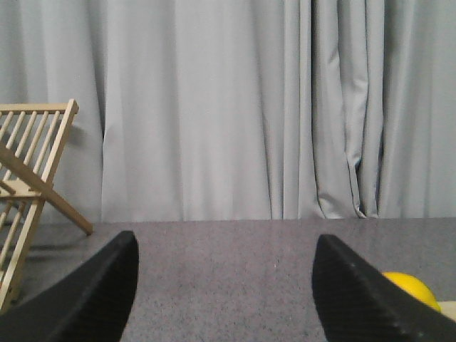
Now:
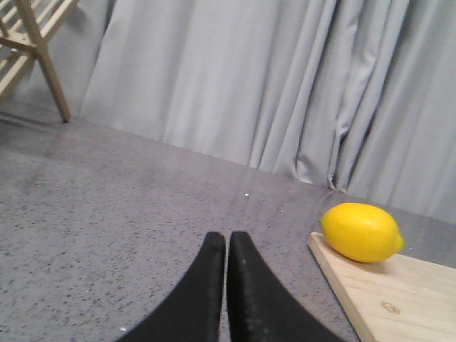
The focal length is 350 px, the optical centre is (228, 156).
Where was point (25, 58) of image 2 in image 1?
[34, 206]
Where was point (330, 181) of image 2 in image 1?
[359, 210]
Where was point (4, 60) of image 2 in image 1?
[18, 213]
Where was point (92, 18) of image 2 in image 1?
[89, 131]
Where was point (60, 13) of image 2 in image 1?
[55, 146]
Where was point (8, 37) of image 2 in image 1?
[15, 194]
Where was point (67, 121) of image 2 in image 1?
[90, 233]
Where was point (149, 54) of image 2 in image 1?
[148, 145]
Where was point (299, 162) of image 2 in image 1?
[321, 199]
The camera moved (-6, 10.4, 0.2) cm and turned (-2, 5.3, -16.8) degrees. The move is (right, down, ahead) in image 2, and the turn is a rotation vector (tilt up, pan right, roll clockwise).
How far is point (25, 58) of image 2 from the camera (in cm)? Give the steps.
Match in image 1: (34, 206)
Lens distortion: small
Without the rotation = (34, 206) rotated by (2, -5.3, 16.8) degrees = (-15, 130)
Shift in y = 130 - 58 = 72 px
Pixels from centre = 130 - 156 = -26 px
Depth = (focal length · move down - pixels from centre · move ahead) / shift = (350 · 10.4 - (-26) · 0.2) / 72 = (3640 - (-5.2)) / 72 = 3645.2 / 72 = 50.6 cm
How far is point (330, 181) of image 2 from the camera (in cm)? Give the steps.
Match in image 1: (359, 210)
Lens distortion: small
Without the rotation = (359, 210) rotated by (2, -5.3, 16.8) degrees = (304, 226)
Shift in y = 226 - 181 = 45 px
Pixels from centre = 226 - 156 = 70 px
Depth = (focal length · move down - pixels from centre · move ahead) / shift = (350 · 10.4 - 70 · 0.2) / 45 = (3640 - 14) / 45 = 3626 / 45 = 80.6 cm
